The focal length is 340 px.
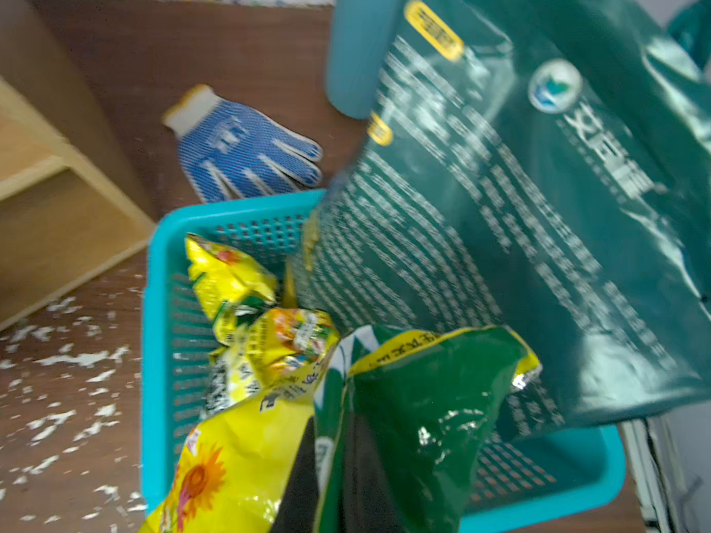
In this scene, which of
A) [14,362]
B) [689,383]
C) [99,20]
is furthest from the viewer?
[99,20]

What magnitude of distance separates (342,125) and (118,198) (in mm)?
288

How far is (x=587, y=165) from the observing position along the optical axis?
5.22 inches

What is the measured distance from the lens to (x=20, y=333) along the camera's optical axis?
1.097 ft

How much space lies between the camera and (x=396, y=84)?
0.536 feet

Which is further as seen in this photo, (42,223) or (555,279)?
(42,223)

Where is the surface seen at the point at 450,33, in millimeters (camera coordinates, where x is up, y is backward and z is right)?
(93, -146, 40)

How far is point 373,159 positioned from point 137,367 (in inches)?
12.74

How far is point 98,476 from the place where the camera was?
12.48 inches

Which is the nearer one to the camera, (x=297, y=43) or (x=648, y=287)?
(x=648, y=287)

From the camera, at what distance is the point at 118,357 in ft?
1.130

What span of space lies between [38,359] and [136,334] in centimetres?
9.4

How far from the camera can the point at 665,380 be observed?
0.140m

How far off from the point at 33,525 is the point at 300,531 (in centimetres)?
40.4

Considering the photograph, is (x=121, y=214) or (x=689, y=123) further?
(x=121, y=214)

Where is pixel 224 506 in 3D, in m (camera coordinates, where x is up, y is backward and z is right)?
(-0.061, -0.096, -0.036)

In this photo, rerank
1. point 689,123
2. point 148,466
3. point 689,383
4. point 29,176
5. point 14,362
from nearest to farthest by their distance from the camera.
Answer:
1. point 689,123
2. point 689,383
3. point 29,176
4. point 148,466
5. point 14,362

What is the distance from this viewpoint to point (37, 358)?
0.332m

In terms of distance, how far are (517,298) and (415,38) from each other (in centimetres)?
12.1

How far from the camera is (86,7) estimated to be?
0.449 meters

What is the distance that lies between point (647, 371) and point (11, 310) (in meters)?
0.496

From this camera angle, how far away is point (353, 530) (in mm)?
66

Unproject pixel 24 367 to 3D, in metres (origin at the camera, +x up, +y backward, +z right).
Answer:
(-0.095, -0.328, -0.335)
